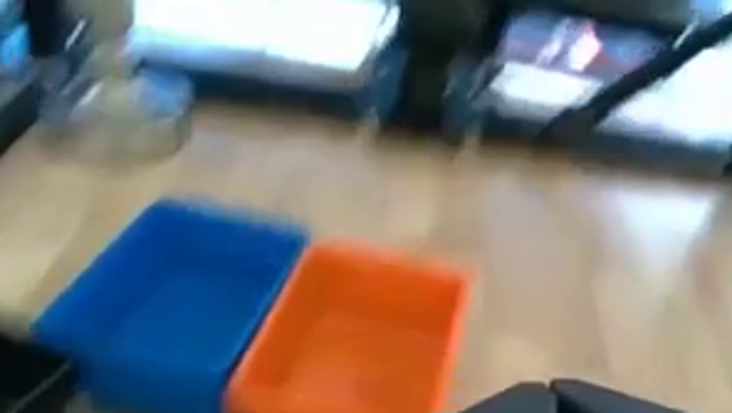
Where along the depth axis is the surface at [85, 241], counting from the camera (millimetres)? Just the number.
665
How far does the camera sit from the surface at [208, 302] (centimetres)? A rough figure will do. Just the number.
59
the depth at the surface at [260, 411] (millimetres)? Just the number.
439
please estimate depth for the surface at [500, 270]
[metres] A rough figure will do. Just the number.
0.68
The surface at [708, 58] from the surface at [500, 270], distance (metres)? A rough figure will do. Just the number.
0.36
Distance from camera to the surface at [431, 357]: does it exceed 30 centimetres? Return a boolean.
True
